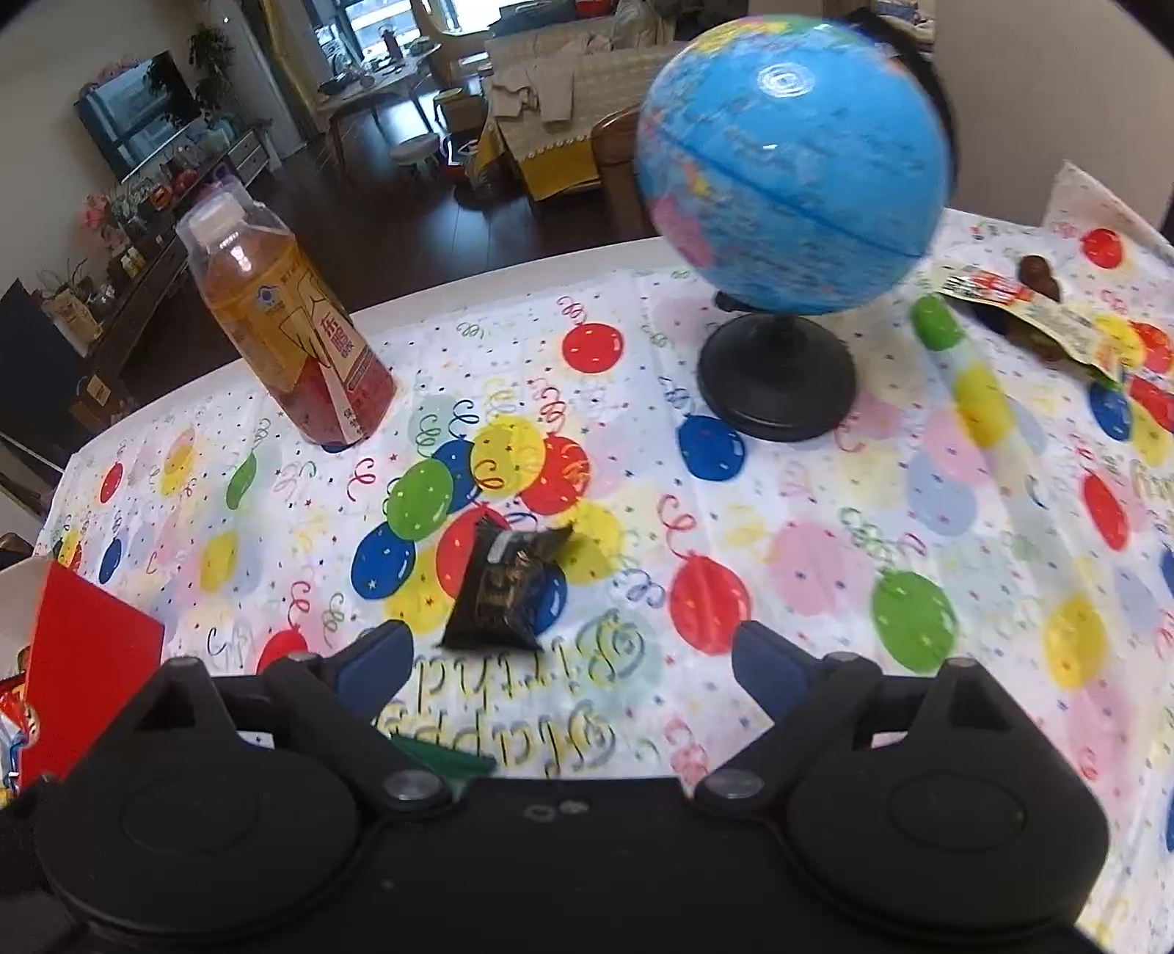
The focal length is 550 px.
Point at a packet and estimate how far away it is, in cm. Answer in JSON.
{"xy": [505, 584], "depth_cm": 23.8}
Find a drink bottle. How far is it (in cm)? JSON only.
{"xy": [285, 323], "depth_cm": 26.1}
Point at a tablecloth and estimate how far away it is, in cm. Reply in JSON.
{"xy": [844, 558], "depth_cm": 24.0}
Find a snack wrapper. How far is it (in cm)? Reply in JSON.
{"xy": [1028, 316], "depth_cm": 25.3}
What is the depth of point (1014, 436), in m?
0.23
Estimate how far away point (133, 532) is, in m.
0.36
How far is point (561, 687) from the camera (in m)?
0.24
